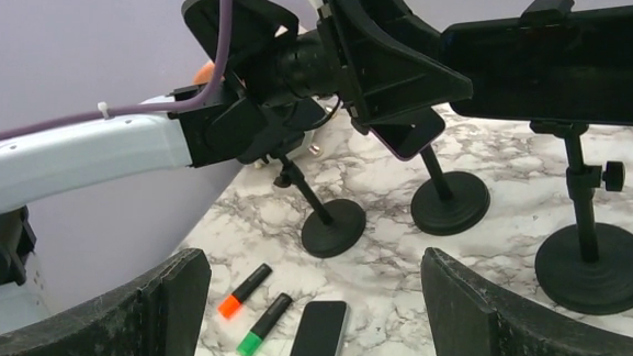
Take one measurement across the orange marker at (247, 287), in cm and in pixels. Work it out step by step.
Physical size ≈ 10.4 cm
Endpoints: (221, 314), (269, 267)
Apparent size = √((269 − 221)² + (314 − 267)²) = 67 px
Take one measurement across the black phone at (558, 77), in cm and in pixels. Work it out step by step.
Physical size ≈ 6.8 cm
Endpoints: (558, 22), (558, 120)
Apparent size = 120 − 22 = 98 px
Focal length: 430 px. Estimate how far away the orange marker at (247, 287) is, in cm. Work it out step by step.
Distance = focal length × physical size / apparent size = 430 × 10.4 / 67 = 66.7 cm
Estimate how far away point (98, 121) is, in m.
0.37
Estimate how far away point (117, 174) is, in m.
0.37
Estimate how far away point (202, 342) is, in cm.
67.3
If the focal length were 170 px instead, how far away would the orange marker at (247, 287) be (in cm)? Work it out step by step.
Distance = focal length × physical size / apparent size = 170 × 10.4 / 67 = 26.4 cm
